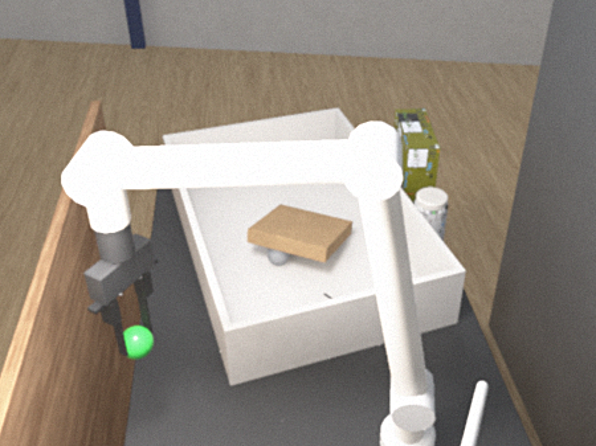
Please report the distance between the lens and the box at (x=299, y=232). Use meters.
Somewhere near 1.28 m.
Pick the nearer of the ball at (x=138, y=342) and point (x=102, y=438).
That would be the ball at (x=138, y=342).
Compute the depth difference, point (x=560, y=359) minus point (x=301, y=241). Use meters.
by 0.37 m
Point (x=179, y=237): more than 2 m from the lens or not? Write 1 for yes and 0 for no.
0
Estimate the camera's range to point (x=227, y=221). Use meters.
1.42 m from the camera.
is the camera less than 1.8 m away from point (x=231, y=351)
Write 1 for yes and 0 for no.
1
